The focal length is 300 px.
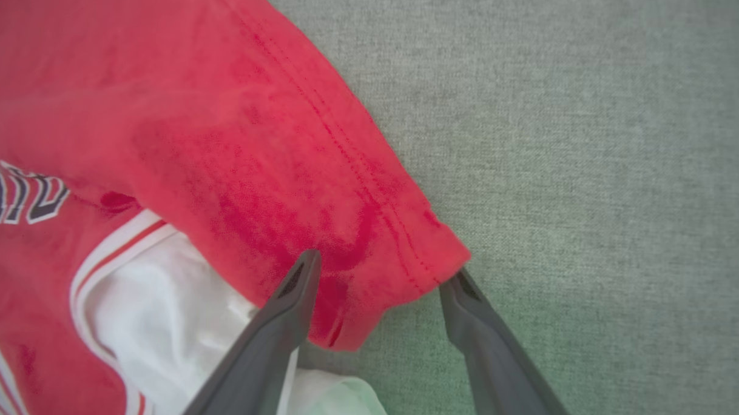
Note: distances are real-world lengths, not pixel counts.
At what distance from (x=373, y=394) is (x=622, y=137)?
13.5cm

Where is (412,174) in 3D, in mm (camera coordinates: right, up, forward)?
(17, 13, 120)

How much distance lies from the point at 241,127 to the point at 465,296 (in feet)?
0.34

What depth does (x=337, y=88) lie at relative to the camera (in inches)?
4.84

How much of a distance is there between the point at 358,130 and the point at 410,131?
2.2 cm

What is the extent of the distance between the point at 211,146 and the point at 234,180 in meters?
0.02

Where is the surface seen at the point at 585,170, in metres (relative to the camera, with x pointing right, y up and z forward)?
(0.081, 0.014, 0.110)

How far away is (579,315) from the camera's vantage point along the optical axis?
0.343 ft

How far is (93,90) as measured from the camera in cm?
14.6

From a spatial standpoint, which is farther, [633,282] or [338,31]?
[338,31]

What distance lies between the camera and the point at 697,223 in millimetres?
102

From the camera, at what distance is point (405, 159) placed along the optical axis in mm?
122

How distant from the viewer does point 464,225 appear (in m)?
0.12

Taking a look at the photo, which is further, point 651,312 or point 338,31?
point 338,31

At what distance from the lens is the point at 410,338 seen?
115mm

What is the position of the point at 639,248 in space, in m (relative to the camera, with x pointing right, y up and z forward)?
(0.097, -0.015, 0.104)

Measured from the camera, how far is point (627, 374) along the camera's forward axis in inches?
3.92

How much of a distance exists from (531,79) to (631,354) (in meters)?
0.11

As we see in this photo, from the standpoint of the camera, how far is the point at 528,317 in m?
0.11

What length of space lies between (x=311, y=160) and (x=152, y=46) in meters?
0.11
